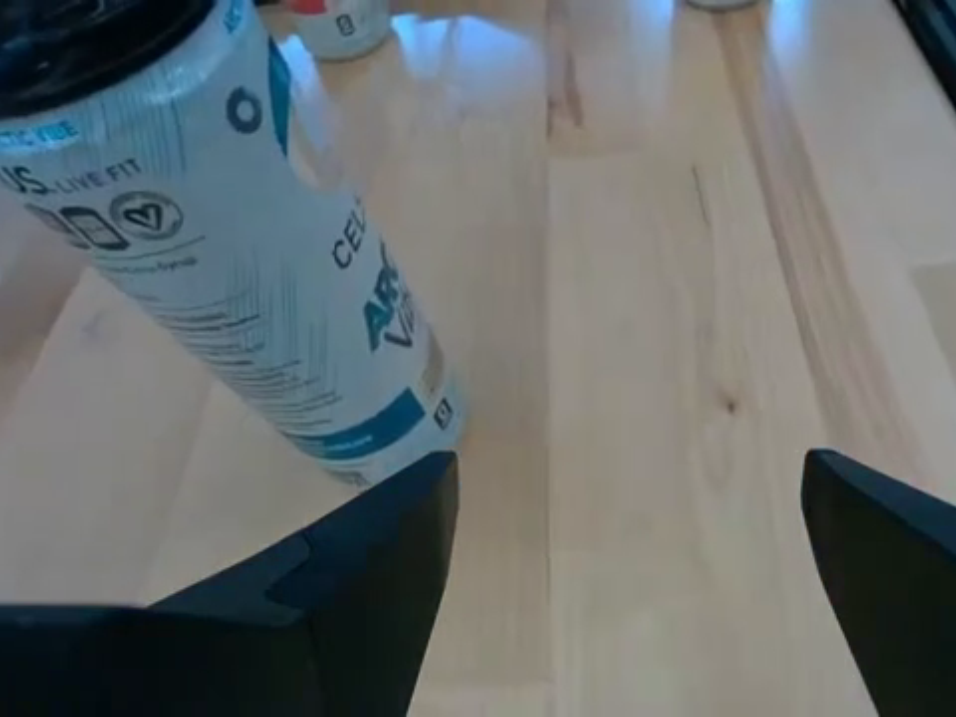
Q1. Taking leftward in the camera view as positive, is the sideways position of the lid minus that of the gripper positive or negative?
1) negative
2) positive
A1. 2

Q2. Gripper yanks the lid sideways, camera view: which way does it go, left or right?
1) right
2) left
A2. 1

